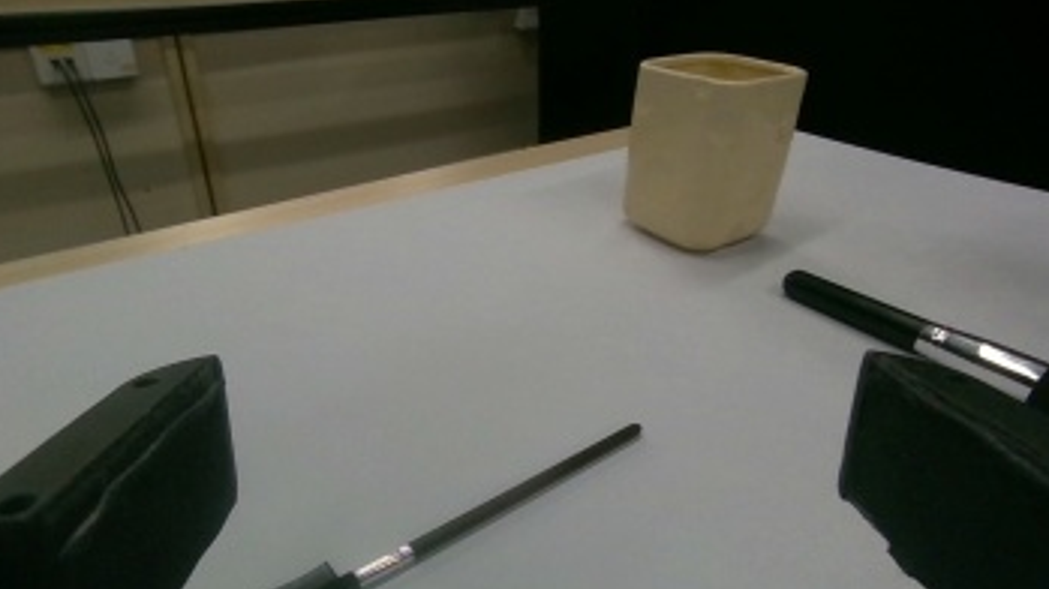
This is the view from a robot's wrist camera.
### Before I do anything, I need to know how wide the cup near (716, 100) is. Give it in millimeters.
About 97 millimeters

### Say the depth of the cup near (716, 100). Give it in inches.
About 14.5 inches

